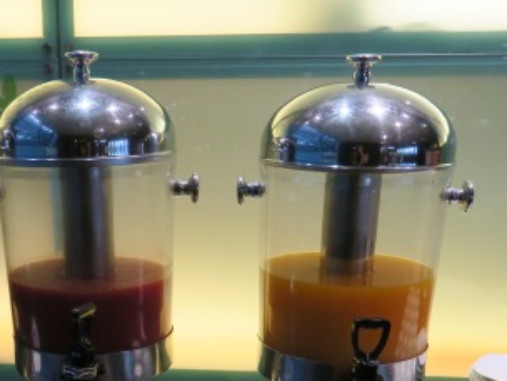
Q1. i need the depth for the juice dispenser at x=342, y=286
Give it in centimeters. Number only.
A1. 99.2

Q2. I'd like to know which is nearer the camera: the spot at pixel x=414, y=194 or the spot at pixel x=501, y=248.
A2. spot at pixel x=414, y=194

Q3. distance from camera to the clear plastic cylinder at x=349, y=259, in centimeters? Number only.
A3. 102.0

Q4. Can you tell me which is farther away, the spot at pixel x=411, y=338 or the spot at pixel x=472, y=2?
A4. spot at pixel x=472, y=2

Q5. Next, the distance between the clear plastic cylinder at x=349, y=259 and the juice dispenser at x=342, y=286. Give it in centimeters. Number only.
A5. 4.2

Q6. Distance from the spot at pixel x=472, y=2 to the spot at pixel x=501, y=248, in centimeters? Number only.
A6. 31.9

Q7. how far is the spot at pixel x=411, y=338 from the spot at pixel x=414, y=194 in real life
Give it in centimeters. Number only.
A7. 18.4

